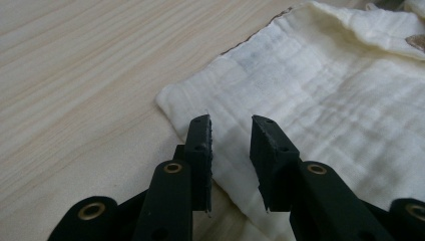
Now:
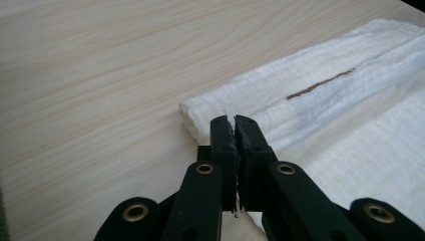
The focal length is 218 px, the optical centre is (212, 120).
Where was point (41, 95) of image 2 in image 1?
out of view
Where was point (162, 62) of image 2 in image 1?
[68, 16]
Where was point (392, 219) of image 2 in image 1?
on the gripper
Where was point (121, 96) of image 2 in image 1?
[11, 74]
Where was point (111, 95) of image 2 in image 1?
out of view
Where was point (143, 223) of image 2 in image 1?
on the gripper
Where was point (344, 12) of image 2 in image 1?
out of view
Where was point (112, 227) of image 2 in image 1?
on the gripper
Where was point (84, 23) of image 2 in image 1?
out of view
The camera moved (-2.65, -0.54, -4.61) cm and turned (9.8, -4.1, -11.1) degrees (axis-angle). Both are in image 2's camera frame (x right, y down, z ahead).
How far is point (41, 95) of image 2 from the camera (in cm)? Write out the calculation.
Same point in image 1: out of view, so can't triangulate
Depth by eye ≈ 18.3 cm
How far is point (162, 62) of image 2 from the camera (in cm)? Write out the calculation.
Same point in image 1: (68, 16)
Lens distortion: small
Without the rotation = (68, 16) rotated by (-9.8, 4.1, 11.1) degrees = (115, 40)
Disparity in x = 115 - 162 = -47 px
Pixels from centre = 115 - 212 = -97 px
Depth = (focal length * move right - pixels from centre * move ahead) / disparity = (218 * (-2.65) - (-97) * (-4.61)) / (-47) = (-577.7 - 447.17) / (-47) = -1024.87 / (-47) = 21.8 cm
